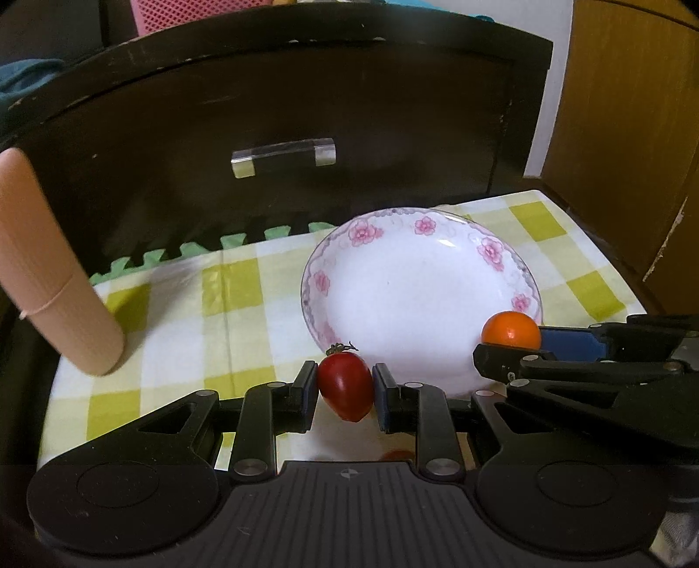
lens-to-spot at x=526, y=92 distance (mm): 253
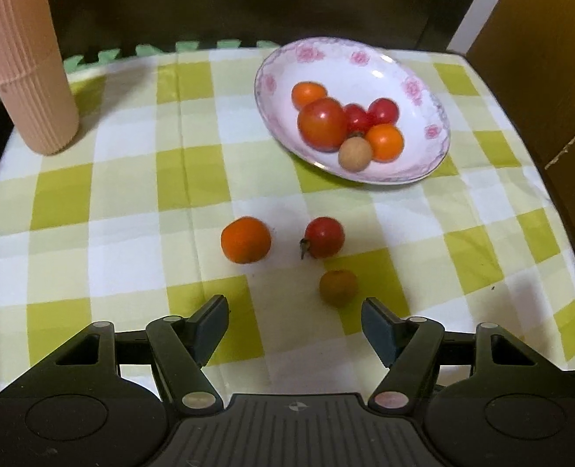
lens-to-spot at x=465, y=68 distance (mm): 366
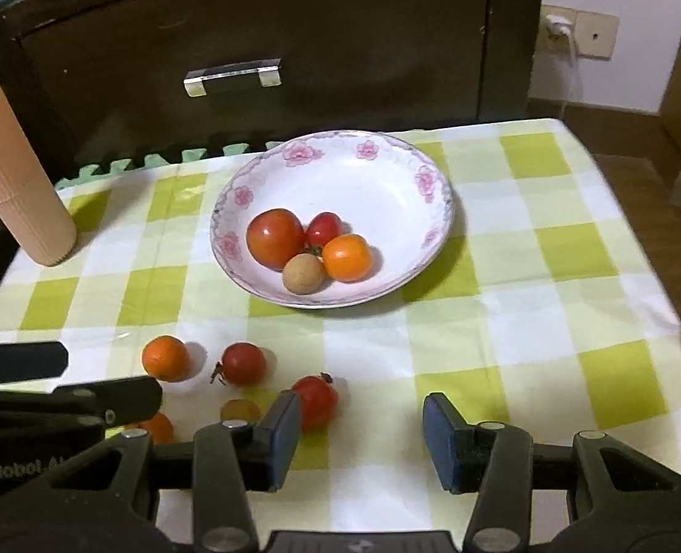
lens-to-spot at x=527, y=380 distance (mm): 275
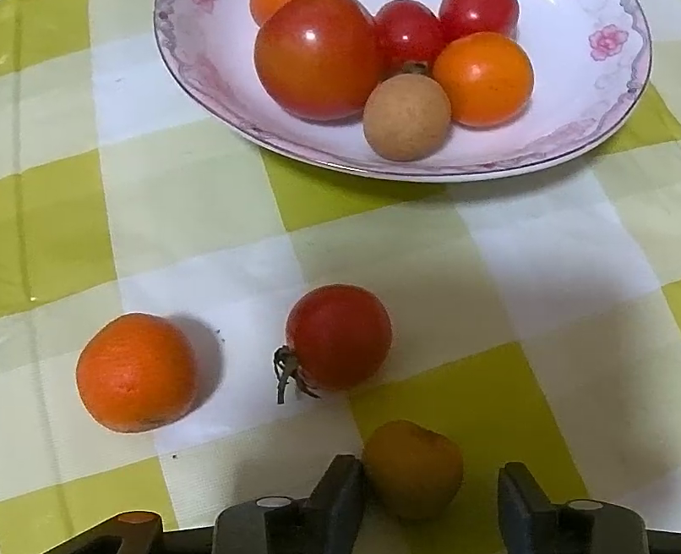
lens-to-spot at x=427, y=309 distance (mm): 191
